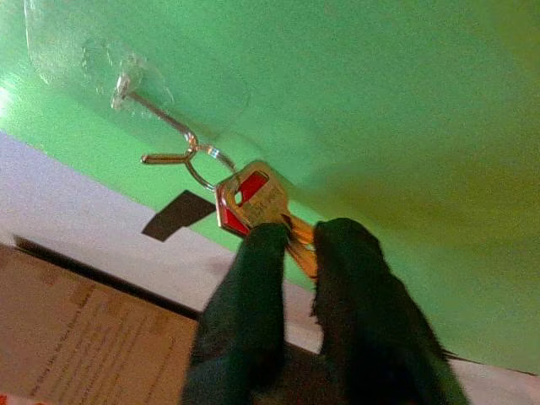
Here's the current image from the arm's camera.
How much distance separates the camera from the hooked keys at column 257, row 202? No need to be exact. Spell it out.
Answer: Ten centimetres
The spot at pixel column 293, row 176 is how far from the camera? No need to be exact. Spell it out.
Answer: Eleven centimetres
I want to know how far the spot at pixel column 278, row 105 is from the camera. No need to be exact. Spell it out.
Answer: Nine centimetres
Looking at this photo, would you say the spot at pixel column 387, row 175 is nearer to the camera than the spot at pixel column 328, row 25?
Answer: No
